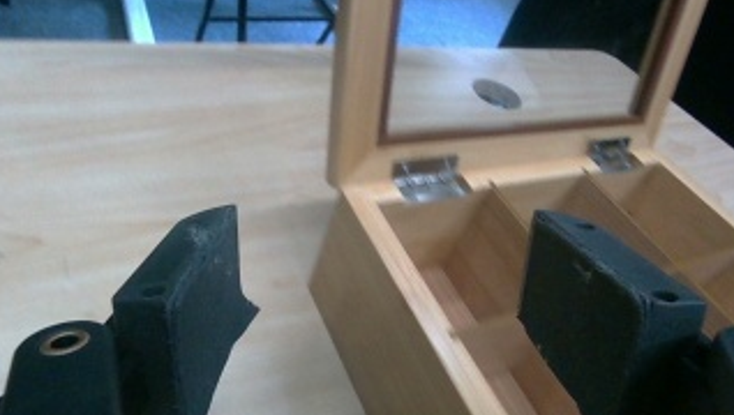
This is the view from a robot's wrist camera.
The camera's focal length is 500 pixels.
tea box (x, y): column 402, row 356
